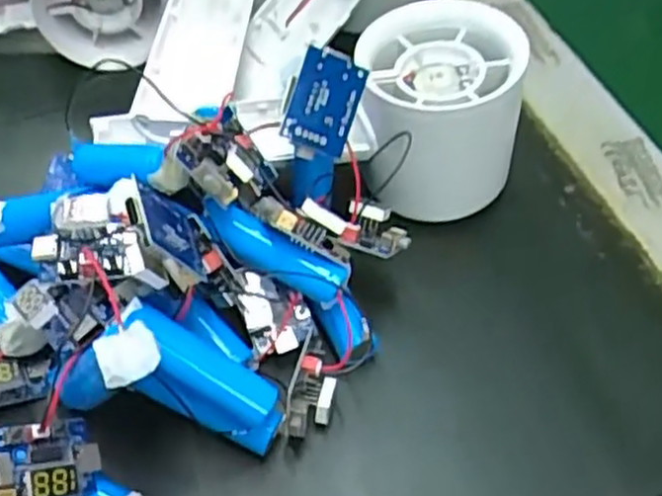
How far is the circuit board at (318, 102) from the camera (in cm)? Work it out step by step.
Edges: (328, 48), (295, 149)
True size ≈ 3.3 cm
Size in pixels = sqrt((328 - 295)^2 + (149 - 48)^2) = 106 px
Focal length ≈ 750 px
Depth = focal length * true size / size in pixels = 750 * 3.3 / 106 = 23.3 cm
